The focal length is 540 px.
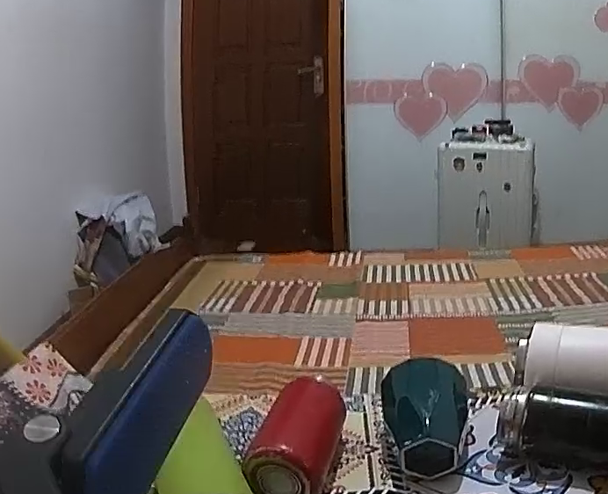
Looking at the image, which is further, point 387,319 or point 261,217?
point 261,217

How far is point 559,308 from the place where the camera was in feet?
3.55

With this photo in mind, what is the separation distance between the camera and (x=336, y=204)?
2371 millimetres

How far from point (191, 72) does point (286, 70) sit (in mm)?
558

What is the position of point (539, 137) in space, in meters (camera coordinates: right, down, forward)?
(1.032, -0.473, 2.179)

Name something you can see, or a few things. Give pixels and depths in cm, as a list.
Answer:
- green tumbler (208, 490): 31.1 cm
- white flask (597, 357): 39.3 cm
- suitcase (486, 192): 190.2 cm
- dark teal faceted cup (426, 416): 38.6 cm
- black flask (604, 427): 33.3 cm
- red cup (293, 433): 38.3 cm

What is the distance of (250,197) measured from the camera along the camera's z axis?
3059 mm

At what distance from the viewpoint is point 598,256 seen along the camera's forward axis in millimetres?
1374

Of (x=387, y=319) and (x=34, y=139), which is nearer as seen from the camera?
(x=387, y=319)

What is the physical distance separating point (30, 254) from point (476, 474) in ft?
5.62

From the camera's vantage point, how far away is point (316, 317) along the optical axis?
1179 mm

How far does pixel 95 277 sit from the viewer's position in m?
1.99

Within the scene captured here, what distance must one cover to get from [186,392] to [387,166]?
7.497ft

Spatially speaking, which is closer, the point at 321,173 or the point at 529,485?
the point at 529,485

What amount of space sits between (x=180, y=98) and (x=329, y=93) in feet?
3.65

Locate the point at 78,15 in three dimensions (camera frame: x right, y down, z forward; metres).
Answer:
(-0.965, -0.868, 1.920)

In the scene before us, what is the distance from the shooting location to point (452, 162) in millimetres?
1921

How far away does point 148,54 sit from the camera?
8.763ft
